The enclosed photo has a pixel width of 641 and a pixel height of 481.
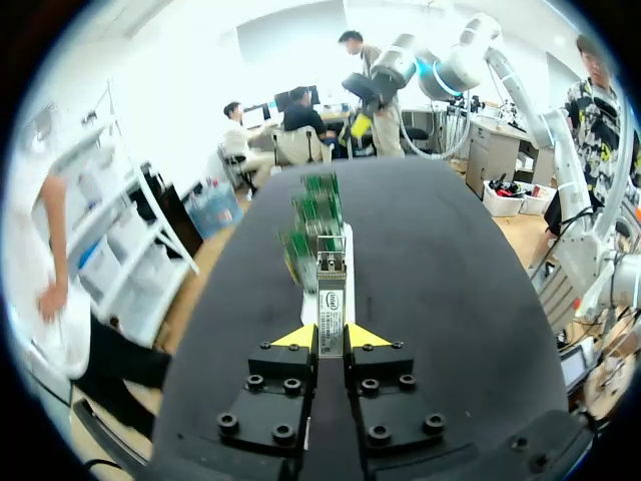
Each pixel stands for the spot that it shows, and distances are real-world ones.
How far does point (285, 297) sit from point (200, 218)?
6.357 ft

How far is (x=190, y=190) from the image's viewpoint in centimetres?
203.0

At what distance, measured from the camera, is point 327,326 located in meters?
0.107

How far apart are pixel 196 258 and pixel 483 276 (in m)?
2.118

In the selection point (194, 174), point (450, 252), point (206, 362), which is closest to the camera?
point (206, 362)

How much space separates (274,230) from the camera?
1.671ft

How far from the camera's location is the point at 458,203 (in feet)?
1.544

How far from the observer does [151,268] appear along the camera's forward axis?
3.608 feet

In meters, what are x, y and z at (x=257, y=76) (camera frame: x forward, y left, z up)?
(2.268, 1.085, 2.520)

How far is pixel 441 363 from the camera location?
8.80 inches

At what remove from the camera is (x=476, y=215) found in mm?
426

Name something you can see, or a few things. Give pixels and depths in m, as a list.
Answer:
- optical module (331,302): 0.107 m

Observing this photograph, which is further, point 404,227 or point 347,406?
point 404,227

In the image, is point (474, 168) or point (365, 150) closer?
point (474, 168)

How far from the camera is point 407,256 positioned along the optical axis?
1.245ft

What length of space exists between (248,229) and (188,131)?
238.9 centimetres

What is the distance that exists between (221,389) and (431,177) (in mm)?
737

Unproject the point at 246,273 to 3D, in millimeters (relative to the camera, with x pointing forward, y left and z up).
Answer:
(413, 174, -58)
